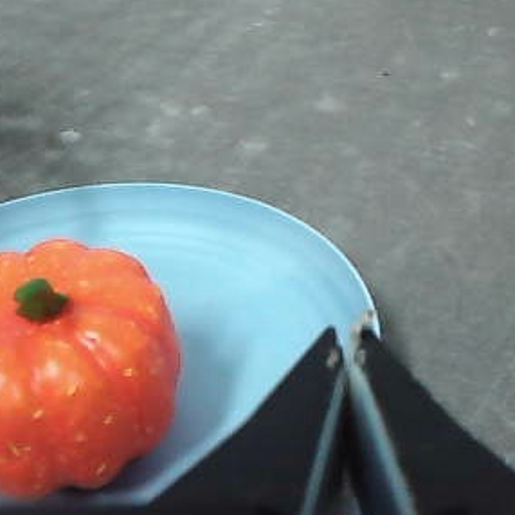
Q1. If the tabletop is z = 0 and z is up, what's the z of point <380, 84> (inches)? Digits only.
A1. 0.0

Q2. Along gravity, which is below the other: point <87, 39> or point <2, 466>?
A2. point <87, 39>

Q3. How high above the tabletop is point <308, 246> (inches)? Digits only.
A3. 0.8

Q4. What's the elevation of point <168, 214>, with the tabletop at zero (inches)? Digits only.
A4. 0.7

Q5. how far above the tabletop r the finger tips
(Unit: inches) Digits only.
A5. 4.8

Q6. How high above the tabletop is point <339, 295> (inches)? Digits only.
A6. 0.7

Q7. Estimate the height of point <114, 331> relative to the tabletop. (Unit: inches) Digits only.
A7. 2.2

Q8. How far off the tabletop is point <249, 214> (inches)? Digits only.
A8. 0.9

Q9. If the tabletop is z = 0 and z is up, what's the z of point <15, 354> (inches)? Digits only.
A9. 2.2

